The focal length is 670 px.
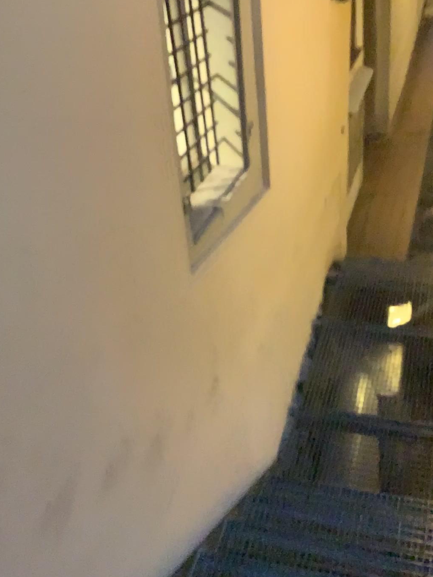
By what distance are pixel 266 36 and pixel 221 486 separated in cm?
233

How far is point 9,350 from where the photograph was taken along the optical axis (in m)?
1.60

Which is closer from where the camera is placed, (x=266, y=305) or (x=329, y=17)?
(x=266, y=305)

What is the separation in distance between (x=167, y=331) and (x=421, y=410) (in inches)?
85.1

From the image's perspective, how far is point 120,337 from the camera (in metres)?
2.15

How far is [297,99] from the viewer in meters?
4.09

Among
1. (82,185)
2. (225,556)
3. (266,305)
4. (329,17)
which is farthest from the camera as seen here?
(329,17)

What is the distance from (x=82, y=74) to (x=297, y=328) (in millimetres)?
3123

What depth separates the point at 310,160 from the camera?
177 inches

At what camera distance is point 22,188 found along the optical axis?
1.57 m

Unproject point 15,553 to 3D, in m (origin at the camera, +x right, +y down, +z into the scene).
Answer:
(-0.50, 0.65, 1.70)

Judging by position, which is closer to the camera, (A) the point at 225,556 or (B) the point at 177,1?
(A) the point at 225,556

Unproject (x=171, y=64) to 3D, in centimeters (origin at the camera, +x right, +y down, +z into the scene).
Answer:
(-21, -103, 308)

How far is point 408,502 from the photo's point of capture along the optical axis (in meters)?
3.33

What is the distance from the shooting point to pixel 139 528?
96.6 inches

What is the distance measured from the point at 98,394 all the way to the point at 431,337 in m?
3.18

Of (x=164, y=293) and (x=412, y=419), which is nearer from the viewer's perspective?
(x=164, y=293)

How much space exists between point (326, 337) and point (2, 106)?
3653 millimetres

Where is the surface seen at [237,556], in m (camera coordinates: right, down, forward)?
(0.09, 1.07, 2.72)

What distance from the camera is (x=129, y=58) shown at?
6.64 ft

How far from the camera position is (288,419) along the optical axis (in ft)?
14.0

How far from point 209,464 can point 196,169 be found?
1.40m

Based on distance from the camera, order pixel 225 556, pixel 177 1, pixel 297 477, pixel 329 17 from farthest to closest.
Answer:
pixel 329 17
pixel 297 477
pixel 177 1
pixel 225 556
